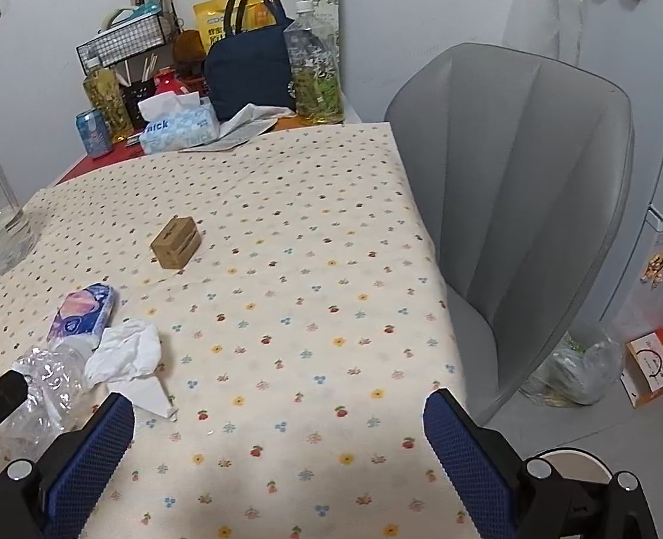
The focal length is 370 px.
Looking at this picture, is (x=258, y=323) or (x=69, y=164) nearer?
(x=258, y=323)

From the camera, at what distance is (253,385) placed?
23.4cm

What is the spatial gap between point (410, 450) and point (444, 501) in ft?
0.127

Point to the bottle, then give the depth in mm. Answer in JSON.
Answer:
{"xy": [53, 387], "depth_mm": 192}

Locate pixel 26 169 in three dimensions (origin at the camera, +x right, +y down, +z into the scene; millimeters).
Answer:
(-1114, -399, 985)

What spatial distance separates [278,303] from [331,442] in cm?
12.8

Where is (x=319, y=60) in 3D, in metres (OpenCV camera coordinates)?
(-0.009, -0.355, 0.553)

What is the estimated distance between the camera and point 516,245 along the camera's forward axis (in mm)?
554

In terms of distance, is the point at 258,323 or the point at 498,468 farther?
the point at 258,323

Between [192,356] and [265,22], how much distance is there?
77.6 cm

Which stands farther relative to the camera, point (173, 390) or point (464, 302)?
point (464, 302)

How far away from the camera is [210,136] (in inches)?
23.52

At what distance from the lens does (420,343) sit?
0.834 ft

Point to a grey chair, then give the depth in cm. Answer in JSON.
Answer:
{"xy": [516, 212], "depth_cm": 54.7}

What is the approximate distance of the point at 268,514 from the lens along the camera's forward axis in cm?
16.7

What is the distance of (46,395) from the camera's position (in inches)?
7.35

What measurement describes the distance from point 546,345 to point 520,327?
0.067 meters

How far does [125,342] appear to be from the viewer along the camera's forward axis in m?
0.241

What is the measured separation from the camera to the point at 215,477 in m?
0.184
